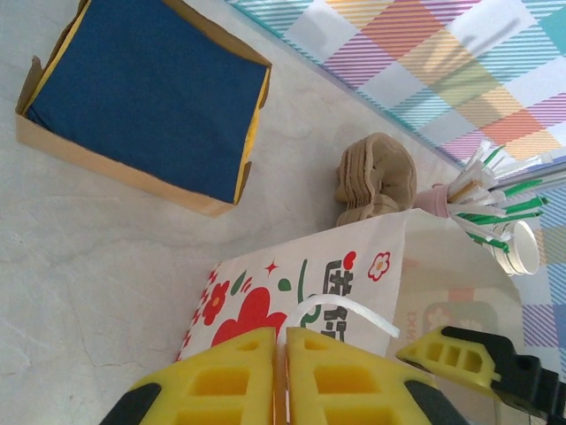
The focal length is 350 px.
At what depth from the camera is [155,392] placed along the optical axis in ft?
0.197

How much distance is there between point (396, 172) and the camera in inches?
20.60

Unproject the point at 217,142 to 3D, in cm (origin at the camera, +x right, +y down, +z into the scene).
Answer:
(-6.8, -8.0, 39.6)

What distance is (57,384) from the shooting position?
29.1 centimetres

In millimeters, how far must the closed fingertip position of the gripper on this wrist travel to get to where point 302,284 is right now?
140

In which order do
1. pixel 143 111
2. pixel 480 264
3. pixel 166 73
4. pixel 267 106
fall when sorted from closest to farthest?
pixel 480 264
pixel 143 111
pixel 166 73
pixel 267 106

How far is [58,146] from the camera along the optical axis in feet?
0.995

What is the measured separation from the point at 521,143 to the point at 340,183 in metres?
0.512

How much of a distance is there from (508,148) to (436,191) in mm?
372

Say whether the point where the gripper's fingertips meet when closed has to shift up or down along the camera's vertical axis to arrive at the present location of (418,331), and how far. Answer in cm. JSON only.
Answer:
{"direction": "down", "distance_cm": 5.8}

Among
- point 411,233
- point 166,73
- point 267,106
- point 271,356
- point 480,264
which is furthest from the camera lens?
point 267,106

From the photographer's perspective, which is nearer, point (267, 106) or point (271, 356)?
point (271, 356)

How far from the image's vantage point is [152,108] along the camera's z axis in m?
0.360

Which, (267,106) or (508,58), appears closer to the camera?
(267,106)

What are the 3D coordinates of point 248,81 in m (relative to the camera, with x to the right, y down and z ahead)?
(-0.037, -0.164, 0.433)

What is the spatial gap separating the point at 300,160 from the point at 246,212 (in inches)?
5.09

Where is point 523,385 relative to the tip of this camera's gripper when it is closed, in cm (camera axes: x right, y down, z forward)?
(11.3, 4.5, 6.7)

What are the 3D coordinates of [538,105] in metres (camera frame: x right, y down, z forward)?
(0.482, -0.200, 0.637)

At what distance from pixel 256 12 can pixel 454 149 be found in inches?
20.86

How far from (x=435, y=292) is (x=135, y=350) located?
0.276m

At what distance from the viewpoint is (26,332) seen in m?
0.287

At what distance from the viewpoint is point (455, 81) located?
611mm

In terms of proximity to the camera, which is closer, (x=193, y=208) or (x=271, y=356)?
(x=271, y=356)

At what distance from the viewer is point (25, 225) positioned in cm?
30.4

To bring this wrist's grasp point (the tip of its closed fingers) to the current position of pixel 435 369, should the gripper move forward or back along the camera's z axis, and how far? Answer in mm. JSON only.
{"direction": "forward", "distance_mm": 103}

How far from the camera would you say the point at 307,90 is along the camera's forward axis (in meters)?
0.558

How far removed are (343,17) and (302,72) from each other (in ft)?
0.324
